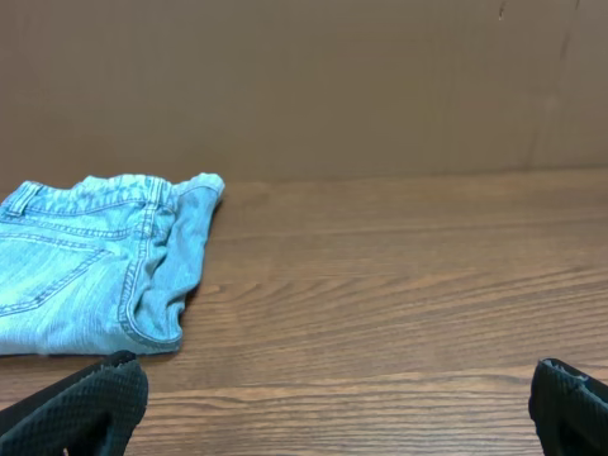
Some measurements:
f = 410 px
The camera is separated from the denim shorts seen at (65, 278) by 35.1 centimeters.
To be in line with the denim shorts seen at (65, 278), the fingertips should slide 23.5 centimeters to the left.
